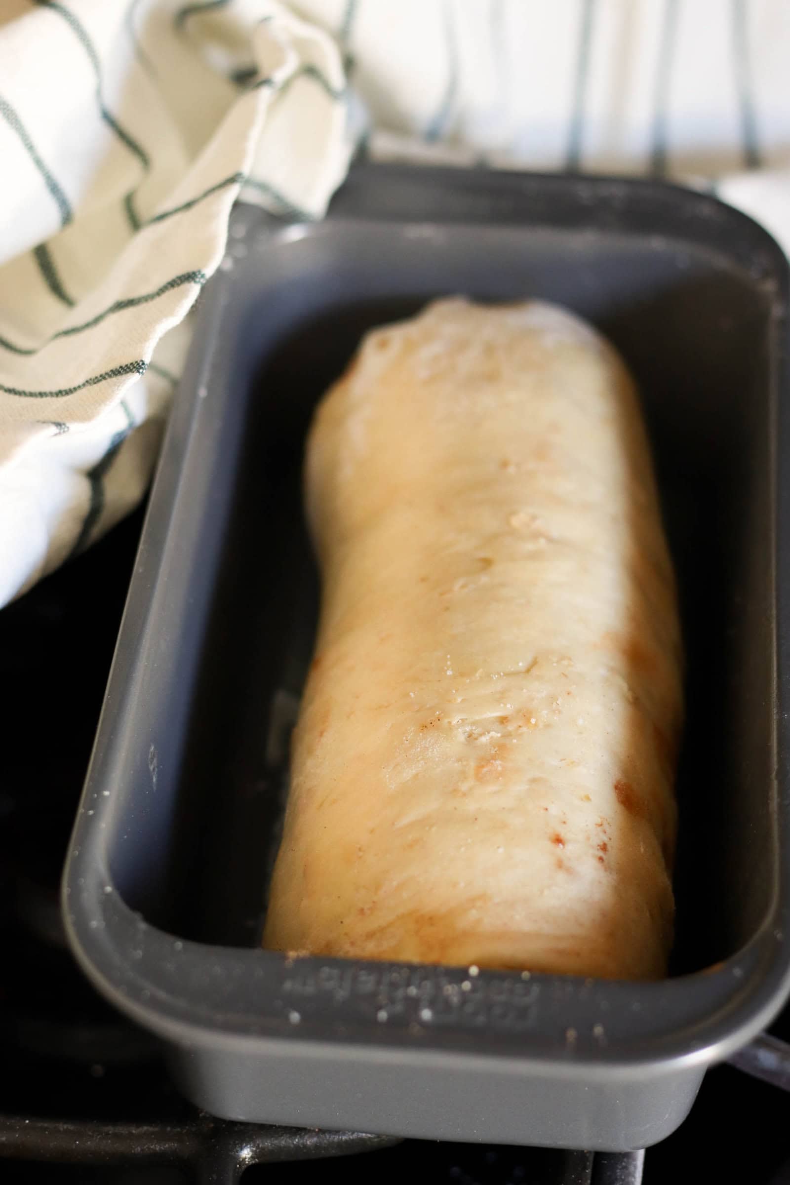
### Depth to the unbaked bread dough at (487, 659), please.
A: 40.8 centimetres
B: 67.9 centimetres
A

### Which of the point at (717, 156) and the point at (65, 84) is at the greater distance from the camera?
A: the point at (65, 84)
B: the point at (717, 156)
B

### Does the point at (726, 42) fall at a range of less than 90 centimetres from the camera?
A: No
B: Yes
B

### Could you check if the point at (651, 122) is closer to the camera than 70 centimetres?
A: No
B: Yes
B

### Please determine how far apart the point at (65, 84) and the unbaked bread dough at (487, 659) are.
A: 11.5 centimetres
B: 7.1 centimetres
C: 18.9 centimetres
C

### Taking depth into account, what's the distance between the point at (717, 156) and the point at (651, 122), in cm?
2.4 centimetres

